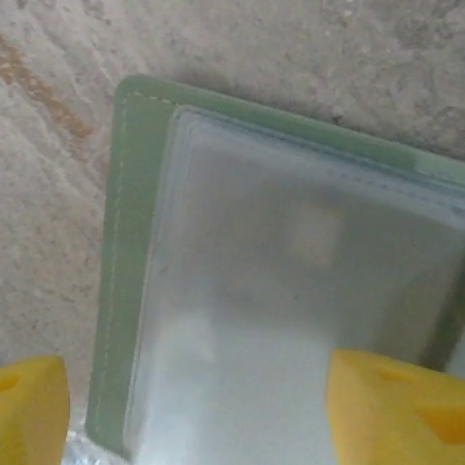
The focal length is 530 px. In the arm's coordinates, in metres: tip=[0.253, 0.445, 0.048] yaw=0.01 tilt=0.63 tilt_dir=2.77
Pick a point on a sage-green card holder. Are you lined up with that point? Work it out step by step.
Sage-green card holder: pixel (275, 239)
Where the gripper would land if it went straight down: (251, 329)
Gap right in the image ≈ 0.006 m
Gap up in the image ≈ 0.022 m
Image right, in the arm's axes = (cos(yaw), sin(yaw)) = (cos(0.01), sin(0.01)) = (1.000, 0.010)
Image up, in the arm's axes = (-sin(yaw), cos(yaw)) = (-0.010, 1.000)
Move = gap right * image right + gap up * image up = 0.006 * (1.000, 0.010) + 0.022 * (-0.010, 1.000) = (0.006, 0.022) m
Goal = tip + move = (0.253, 0.445) + (0.006, 0.022) = (0.259, 0.467) m
Length of the move = sqrt(0.006^2 + 0.022^2) = 0.023 m
Lined up (within 0.02 m)? 0.023 >= 0.02, so no
